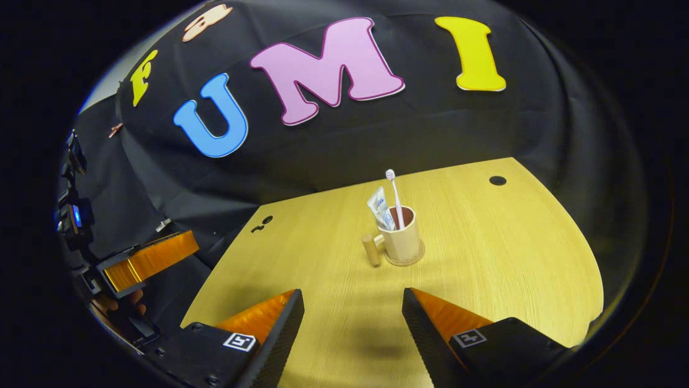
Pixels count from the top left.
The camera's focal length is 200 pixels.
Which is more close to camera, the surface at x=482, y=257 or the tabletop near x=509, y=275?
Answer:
tabletop near x=509, y=275
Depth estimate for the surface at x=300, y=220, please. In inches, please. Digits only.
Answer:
26.3
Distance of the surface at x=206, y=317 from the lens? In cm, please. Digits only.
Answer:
40.3
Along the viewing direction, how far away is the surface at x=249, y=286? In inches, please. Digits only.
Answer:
18.5
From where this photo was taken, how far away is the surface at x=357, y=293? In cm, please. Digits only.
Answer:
34.2
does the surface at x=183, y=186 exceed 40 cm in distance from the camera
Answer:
Yep.
